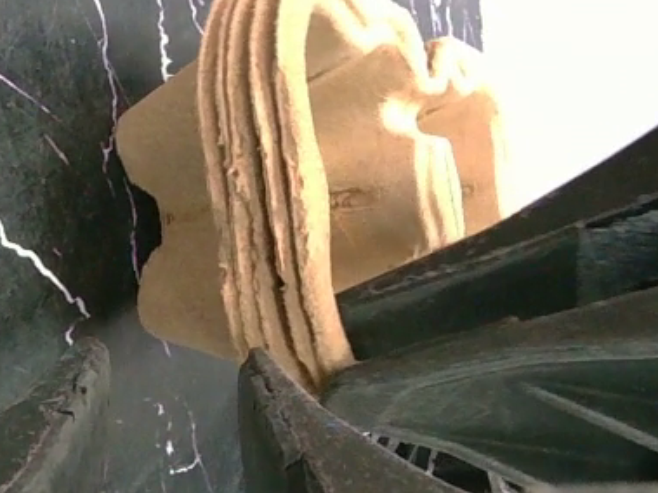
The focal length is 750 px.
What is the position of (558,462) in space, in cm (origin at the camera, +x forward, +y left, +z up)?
(16.1, -4.5, -4.4)

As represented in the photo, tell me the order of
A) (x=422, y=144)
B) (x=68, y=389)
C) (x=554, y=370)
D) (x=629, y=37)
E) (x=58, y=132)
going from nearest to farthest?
(x=68, y=389) < (x=554, y=370) < (x=58, y=132) < (x=422, y=144) < (x=629, y=37)

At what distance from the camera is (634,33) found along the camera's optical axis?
588 mm

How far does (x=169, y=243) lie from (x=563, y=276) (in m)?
0.092

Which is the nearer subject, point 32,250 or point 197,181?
point 32,250

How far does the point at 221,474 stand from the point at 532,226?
0.141 metres

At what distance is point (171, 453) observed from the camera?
0.707ft

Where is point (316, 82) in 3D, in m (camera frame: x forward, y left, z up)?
(0.181, 0.004, 0.039)

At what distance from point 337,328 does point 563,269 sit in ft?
0.145

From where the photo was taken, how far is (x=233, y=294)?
0.150 meters

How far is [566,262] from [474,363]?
1.17 inches

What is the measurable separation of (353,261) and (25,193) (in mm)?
84

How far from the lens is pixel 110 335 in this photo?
7.40 inches

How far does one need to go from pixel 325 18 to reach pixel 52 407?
10.6cm

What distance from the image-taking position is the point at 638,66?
23.46 inches

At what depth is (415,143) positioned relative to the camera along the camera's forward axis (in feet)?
0.615

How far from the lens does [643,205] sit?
0.147m

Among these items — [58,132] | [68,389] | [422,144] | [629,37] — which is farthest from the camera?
[629,37]

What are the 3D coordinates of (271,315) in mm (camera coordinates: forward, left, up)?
(147, 12, -13)

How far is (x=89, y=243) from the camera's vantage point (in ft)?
0.588

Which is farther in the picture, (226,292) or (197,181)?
(197,181)

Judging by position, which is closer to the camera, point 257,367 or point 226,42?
point 257,367

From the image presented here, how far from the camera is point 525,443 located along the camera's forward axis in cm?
15.8
